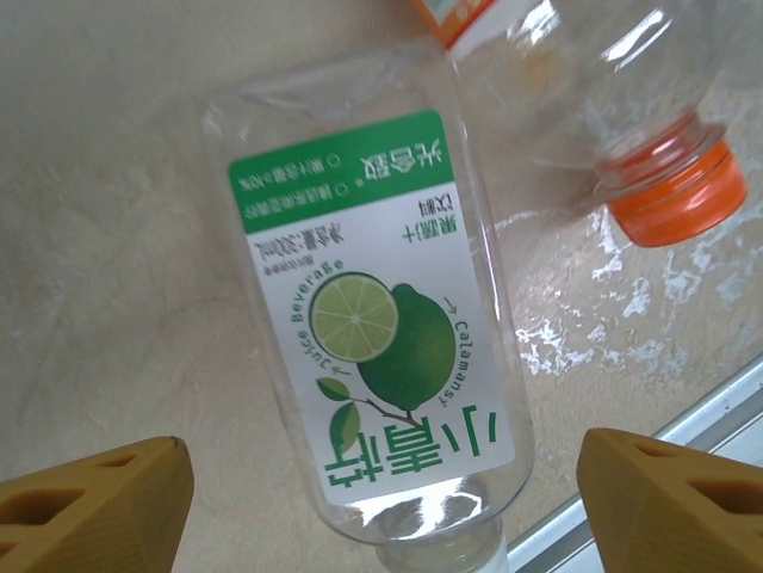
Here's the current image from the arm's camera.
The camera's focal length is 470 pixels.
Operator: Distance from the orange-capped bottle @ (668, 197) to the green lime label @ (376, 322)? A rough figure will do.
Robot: Just about 8 centimetres.
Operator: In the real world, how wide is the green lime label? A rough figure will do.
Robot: 5 centimetres
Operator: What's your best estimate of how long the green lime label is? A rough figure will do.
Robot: It's about 9 centimetres long.
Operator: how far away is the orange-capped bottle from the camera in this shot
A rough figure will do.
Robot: That's 11 centimetres.
